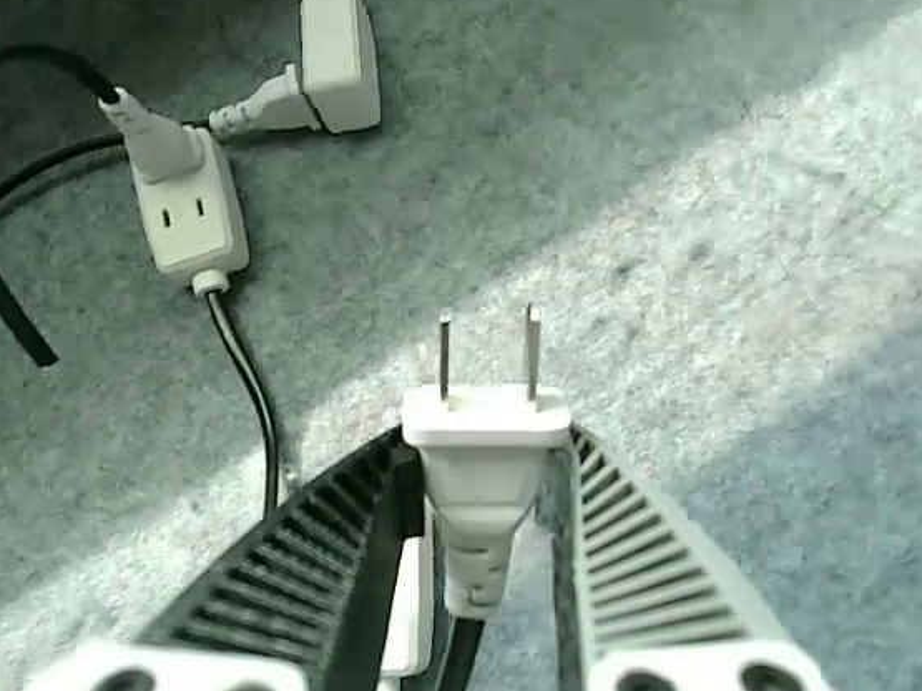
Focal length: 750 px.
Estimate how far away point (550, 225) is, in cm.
26.6
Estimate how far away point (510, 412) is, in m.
0.12
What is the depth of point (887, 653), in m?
0.21
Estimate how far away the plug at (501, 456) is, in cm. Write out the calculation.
True size ≈ 2.4 cm
Endpoints: (425, 476), (567, 440)
Size in the image = sqrt((567 - 425)^2 + (476 - 440)^2) = 146 px
Depth = focal length * true size / size in the image = 750 * 2.4 / 146 = 12.3 cm
